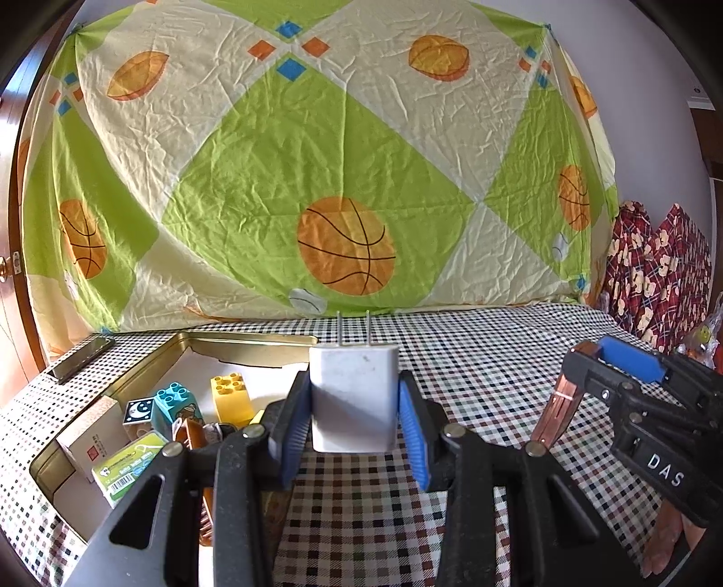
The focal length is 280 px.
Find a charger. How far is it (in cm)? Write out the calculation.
Position in the image: (355, 379)
Edges: (311, 382), (397, 382)
Apparent size = 397 - 311 = 86 px
Physical size ≈ 3.6 cm
Distance from the camera = focal length * physical size / apparent size = 280 * 3.6 / 86 = 11.7 cm
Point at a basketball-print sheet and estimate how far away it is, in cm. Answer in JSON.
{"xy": [219, 160], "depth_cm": 33.9}
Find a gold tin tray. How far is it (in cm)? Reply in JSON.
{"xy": [149, 375], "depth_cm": 24.0}
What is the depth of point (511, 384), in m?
0.28
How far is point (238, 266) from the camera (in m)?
0.41
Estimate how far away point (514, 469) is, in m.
0.06
